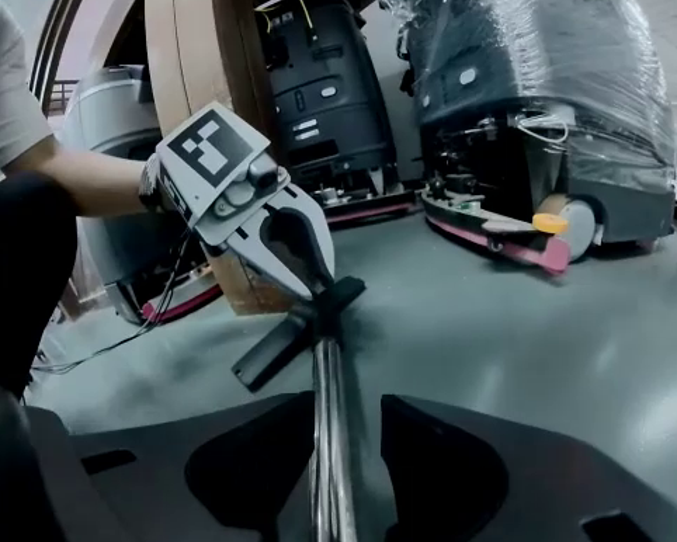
shallower of the nozzle near (295,327) and pixel (316,125): nozzle near (295,327)
depth order pixel (357,204) vs pixel (191,211) - farther: pixel (357,204)
pixel (382,249) distance from lens (cm): 58
excess range of pixel (360,318) relative to pixel (403,365) (cm): 10
